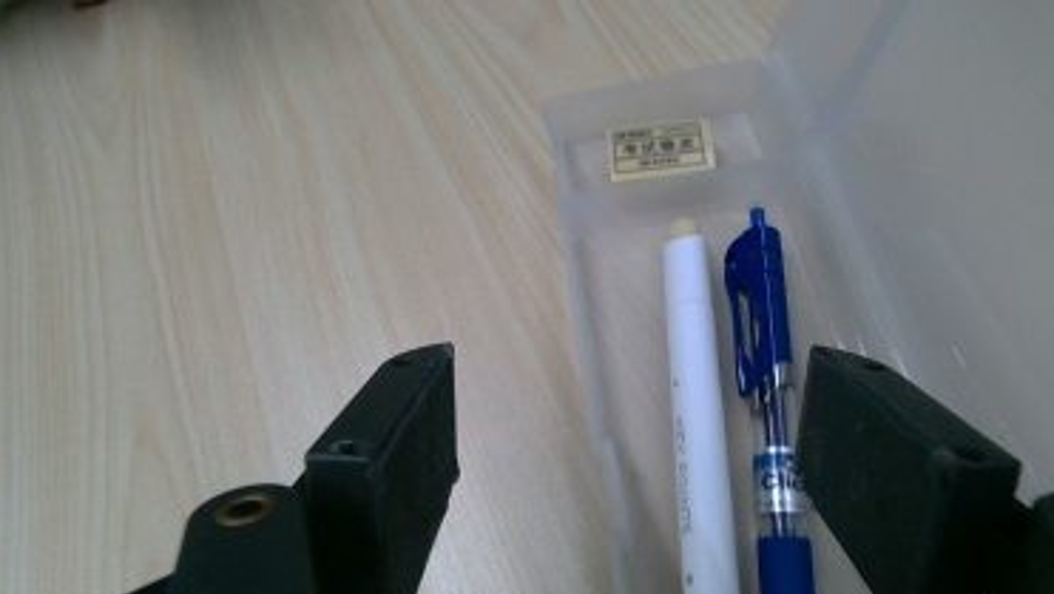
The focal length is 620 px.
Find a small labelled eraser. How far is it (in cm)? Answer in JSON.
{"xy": [654, 146], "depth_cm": 19.3}
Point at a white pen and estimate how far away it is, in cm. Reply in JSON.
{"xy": [694, 370], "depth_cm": 15.9}
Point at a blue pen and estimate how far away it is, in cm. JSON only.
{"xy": [765, 353], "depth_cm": 15.9}
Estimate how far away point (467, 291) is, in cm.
19.4
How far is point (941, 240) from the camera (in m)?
0.133
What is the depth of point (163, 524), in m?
0.172
